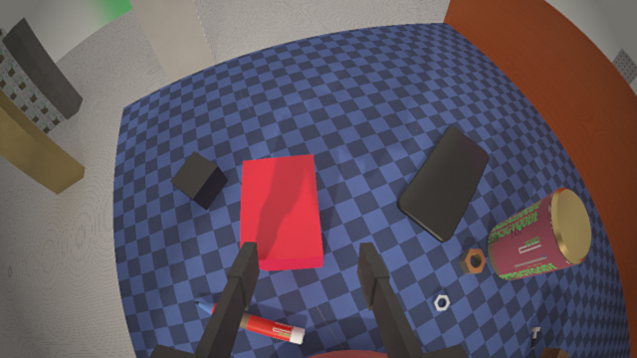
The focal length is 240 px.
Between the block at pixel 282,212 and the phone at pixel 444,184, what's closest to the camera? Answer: The block
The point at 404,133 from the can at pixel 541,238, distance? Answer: 20.8 centimeters
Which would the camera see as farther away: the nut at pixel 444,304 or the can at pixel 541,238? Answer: The nut
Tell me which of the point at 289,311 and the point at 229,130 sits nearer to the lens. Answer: The point at 289,311
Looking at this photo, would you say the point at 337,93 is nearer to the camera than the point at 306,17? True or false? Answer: True
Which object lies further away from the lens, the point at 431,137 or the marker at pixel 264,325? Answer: The point at 431,137
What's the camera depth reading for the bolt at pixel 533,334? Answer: 16.2 centimeters
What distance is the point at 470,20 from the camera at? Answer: 39.2 centimeters
